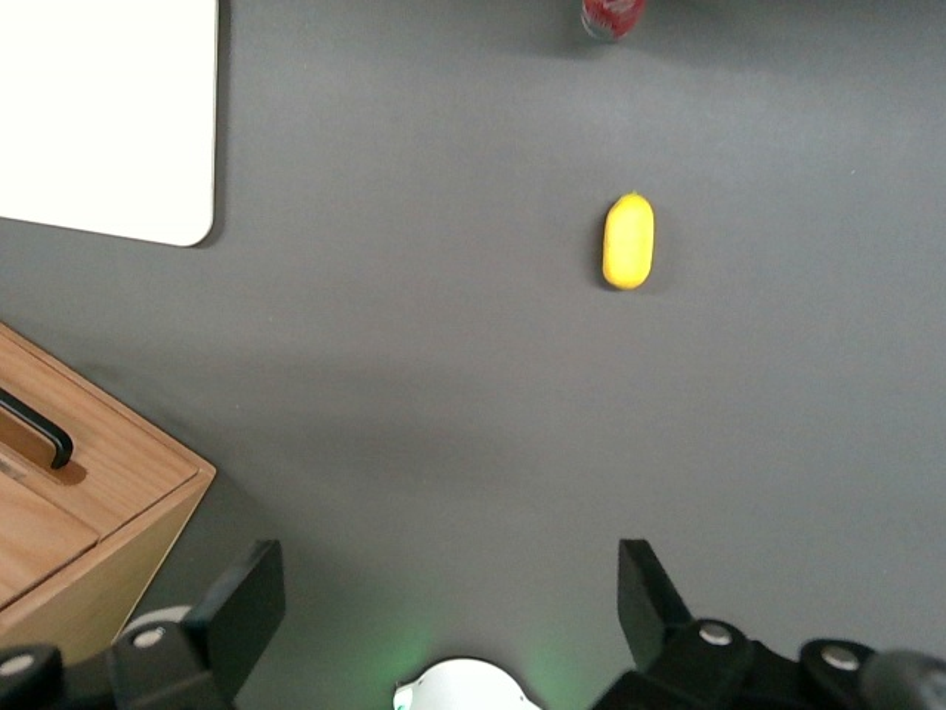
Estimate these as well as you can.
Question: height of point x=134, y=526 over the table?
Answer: ~134 millimeters

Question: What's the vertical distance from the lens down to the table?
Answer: ~575 millimeters

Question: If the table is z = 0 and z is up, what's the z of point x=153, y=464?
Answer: ~56 millimeters

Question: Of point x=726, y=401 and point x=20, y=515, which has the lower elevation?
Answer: point x=726, y=401

